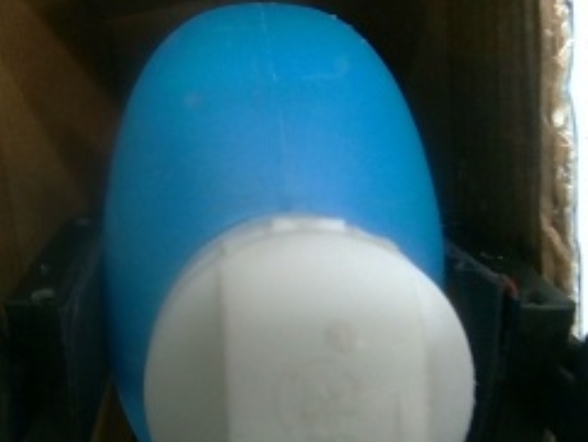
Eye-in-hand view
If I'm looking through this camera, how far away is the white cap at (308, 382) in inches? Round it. 2
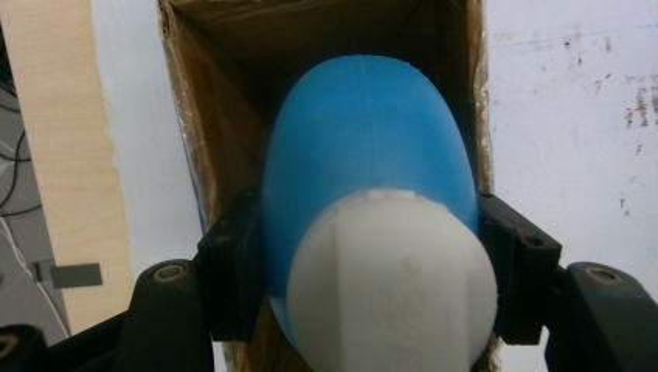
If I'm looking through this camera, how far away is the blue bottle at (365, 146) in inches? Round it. 3
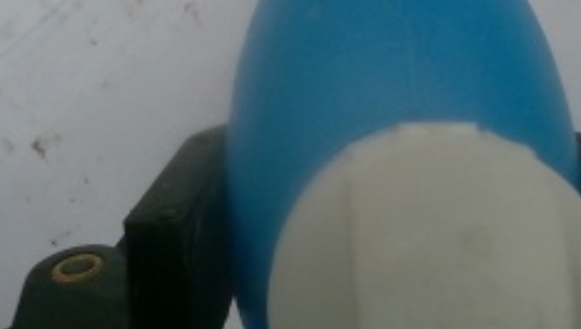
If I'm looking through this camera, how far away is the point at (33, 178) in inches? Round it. 10
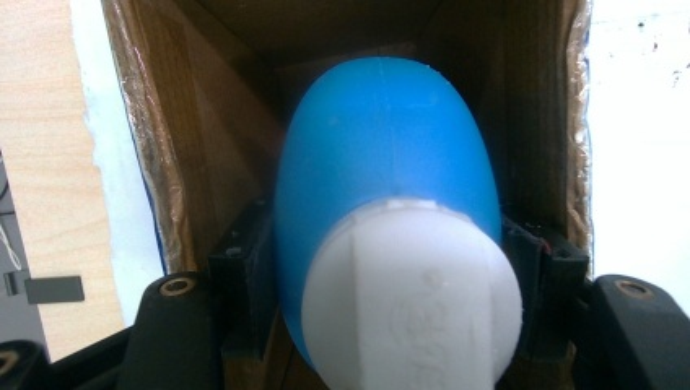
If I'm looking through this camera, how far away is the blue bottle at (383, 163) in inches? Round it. 3
